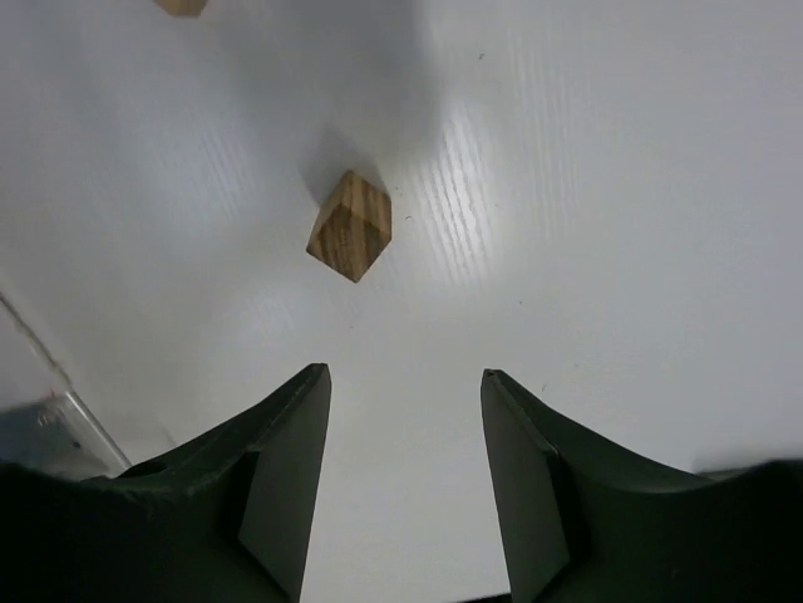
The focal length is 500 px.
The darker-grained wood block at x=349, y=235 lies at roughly 22.4cm from the camera.
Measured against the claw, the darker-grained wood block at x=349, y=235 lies left.
